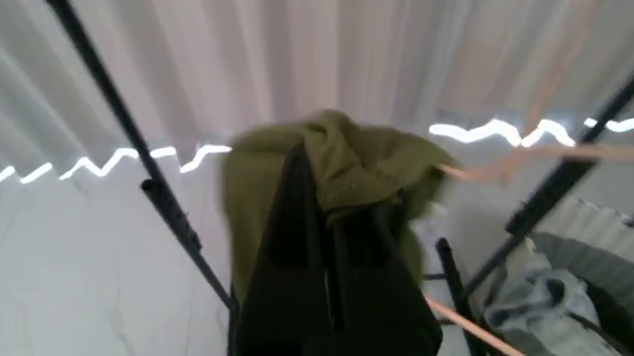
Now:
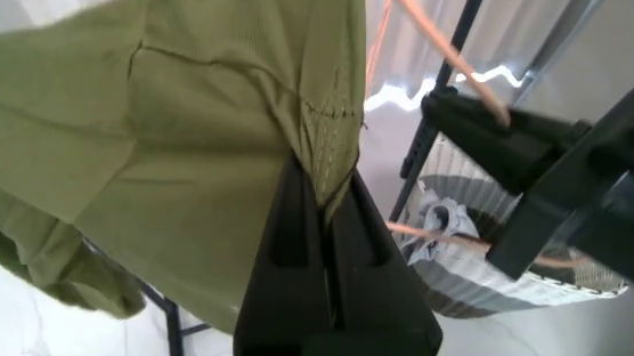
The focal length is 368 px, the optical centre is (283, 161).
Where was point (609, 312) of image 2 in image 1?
out of view
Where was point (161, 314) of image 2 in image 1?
[225, 311]
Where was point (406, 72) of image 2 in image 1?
[523, 108]
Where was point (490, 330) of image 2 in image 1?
out of view
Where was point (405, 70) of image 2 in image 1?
[522, 106]
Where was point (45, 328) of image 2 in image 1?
[122, 298]
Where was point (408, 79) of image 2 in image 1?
[524, 116]
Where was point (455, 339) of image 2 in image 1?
out of view
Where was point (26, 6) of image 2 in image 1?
[157, 4]
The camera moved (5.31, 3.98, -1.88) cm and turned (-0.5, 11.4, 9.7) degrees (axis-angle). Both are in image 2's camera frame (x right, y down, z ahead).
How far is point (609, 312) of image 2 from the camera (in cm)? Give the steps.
Same point in image 1: out of view, so can't triangulate
Estimated depth ≈ 116.5 cm
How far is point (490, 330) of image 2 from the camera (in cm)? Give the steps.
Same point in image 1: out of view, so can't triangulate
Estimated depth ≈ 113.8 cm
